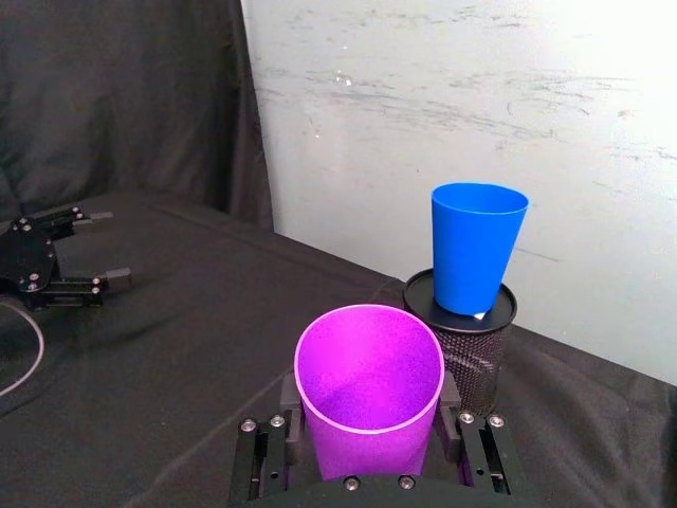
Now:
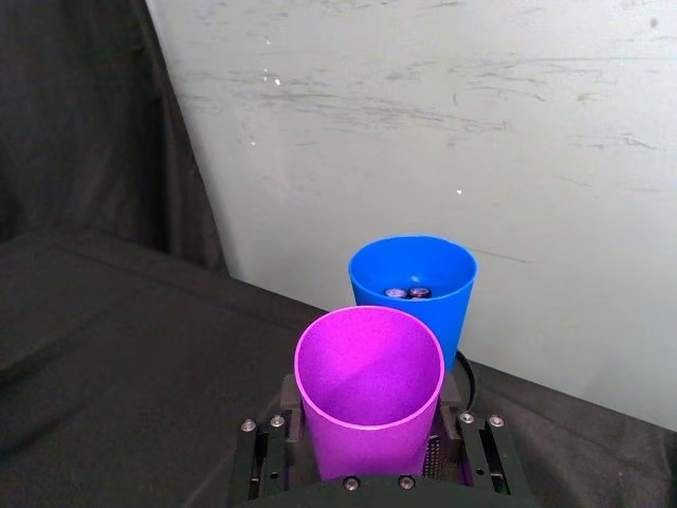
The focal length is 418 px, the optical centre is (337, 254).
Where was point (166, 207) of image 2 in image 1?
[230, 187]
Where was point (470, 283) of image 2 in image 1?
[524, 210]
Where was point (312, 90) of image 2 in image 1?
[379, 92]
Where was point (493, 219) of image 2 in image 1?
[531, 218]
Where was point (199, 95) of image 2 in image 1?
[274, 90]
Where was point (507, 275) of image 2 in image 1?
[539, 272]
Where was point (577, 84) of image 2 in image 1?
[619, 101]
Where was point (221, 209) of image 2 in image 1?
[277, 195]
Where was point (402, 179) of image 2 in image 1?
[451, 177]
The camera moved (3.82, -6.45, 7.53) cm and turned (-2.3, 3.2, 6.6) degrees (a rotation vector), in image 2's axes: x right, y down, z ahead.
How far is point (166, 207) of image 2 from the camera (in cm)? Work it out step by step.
In image 1: (230, 187)
Lens distortion: small
Without the rotation = (230, 187) rotated by (2.3, -3.2, -6.6) degrees = (196, 183)
Disparity in x = 196 − 166 = 30 px
Pixels from centre = 196 − 337 = -141 px
Depth = (focal length × move right − pixels from centre × move ahead) / disparity = (418 × 3.82 − (-141) × 7.53) / 30 = (1596.76 − (-1061.73)) / 30 = 2658.49 / 30 = 88.6 cm
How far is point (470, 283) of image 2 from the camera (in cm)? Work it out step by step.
In image 1: (524, 210)
Lens distortion: small
Without the rotation = (524, 210) rotated by (2.3, -3.2, -6.6) degrees = (491, 175)
Disparity in y = 175 − 283 = -108 px
Pixels from centre = 175 − 254 = -79 px
Depth = (focal length × move down − pixels from centre × move ahead) / disparity = (418 × (-6.45) − (-79) × 7.53) / (-108) = (-2696.1 − (-594.87)) / (-108) = -2101.23 / (-108) = 19.5 cm
